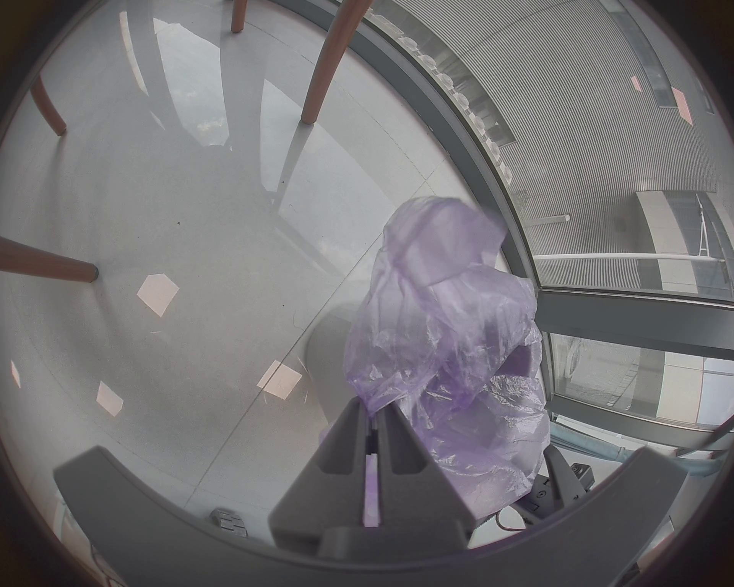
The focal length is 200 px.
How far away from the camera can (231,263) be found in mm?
242

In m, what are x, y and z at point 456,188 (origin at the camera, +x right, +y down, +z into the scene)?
(0.229, -0.268, 0.442)

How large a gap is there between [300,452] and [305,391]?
137 millimetres

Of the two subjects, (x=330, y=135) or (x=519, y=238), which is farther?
(x=519, y=238)

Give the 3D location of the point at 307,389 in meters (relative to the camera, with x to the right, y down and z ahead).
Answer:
(-0.098, 0.159, 0.306)

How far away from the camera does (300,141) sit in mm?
266

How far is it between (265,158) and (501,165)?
57.7 cm

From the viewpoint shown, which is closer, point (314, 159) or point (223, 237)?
point (223, 237)

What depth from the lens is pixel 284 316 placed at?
283 millimetres

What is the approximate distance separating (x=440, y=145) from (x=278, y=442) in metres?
0.73

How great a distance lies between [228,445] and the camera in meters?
0.24

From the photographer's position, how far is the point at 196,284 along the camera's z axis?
0.723 feet

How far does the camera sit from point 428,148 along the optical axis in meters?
0.39

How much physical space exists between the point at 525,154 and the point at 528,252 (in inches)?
13.52

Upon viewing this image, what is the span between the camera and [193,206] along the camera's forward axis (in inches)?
8.14

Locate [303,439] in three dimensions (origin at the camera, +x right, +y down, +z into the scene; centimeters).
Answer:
(-11.6, 26.6, 30.6)

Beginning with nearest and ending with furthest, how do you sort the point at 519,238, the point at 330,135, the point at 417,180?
the point at 330,135, the point at 417,180, the point at 519,238

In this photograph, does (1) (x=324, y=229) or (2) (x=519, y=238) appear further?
(2) (x=519, y=238)

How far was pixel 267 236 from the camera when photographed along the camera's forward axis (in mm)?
261

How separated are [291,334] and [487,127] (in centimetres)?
65.0

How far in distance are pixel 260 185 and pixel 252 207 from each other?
0.04 meters

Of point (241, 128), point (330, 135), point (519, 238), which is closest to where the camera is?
point (241, 128)

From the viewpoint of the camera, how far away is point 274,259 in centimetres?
26.9
